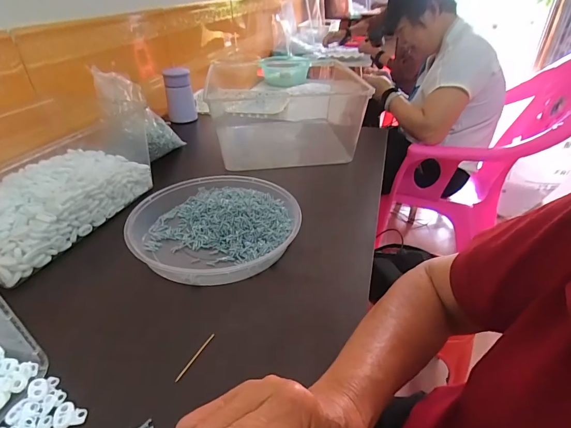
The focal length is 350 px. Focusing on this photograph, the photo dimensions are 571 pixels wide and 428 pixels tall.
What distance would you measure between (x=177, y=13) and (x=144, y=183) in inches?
25.92

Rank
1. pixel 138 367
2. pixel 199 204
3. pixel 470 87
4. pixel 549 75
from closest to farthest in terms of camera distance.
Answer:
pixel 138 367 < pixel 199 204 < pixel 470 87 < pixel 549 75

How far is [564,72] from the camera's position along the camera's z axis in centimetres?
119.6

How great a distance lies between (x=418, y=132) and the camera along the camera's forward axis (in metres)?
1.193

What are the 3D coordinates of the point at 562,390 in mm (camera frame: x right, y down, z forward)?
(166, 106, 213)

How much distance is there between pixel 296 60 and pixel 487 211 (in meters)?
1.118

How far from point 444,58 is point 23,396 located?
4.178ft

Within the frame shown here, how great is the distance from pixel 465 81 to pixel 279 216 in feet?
2.893

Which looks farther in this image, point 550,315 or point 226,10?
point 226,10

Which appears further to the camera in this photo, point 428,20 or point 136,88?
point 428,20

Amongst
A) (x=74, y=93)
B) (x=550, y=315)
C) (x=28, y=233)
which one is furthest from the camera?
(x=74, y=93)

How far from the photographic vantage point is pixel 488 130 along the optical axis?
1.165 meters

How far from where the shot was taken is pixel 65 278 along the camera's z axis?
18.27 inches

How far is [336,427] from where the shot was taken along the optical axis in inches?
8.09

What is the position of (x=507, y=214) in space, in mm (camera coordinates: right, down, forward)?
(1176, 1, 1875)

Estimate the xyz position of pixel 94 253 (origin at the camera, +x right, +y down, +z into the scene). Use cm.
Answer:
(-27.6, 5.7, 51.2)

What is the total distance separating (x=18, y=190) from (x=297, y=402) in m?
0.506

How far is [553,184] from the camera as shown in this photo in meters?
1.825

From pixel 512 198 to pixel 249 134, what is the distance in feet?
5.324

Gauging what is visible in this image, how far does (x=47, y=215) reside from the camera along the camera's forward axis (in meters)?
0.458

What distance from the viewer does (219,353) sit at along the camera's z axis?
1.180ft

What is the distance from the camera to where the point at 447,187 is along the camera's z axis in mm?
1220
